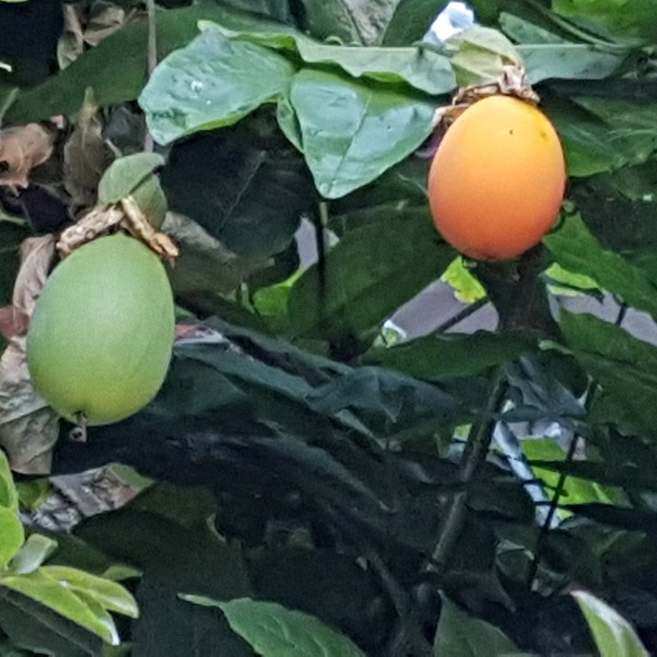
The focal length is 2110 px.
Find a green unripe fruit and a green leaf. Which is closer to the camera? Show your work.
Green unripe fruit: pixel (102, 331), depth ≈ 62.8 cm
Green leaf: pixel (117, 64), depth ≈ 73.4 cm
Compare the depths: 62.8 < 73.4
Closer: green unripe fruit
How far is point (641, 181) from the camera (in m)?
0.762
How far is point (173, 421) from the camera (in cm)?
76.4
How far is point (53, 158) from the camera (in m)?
0.763
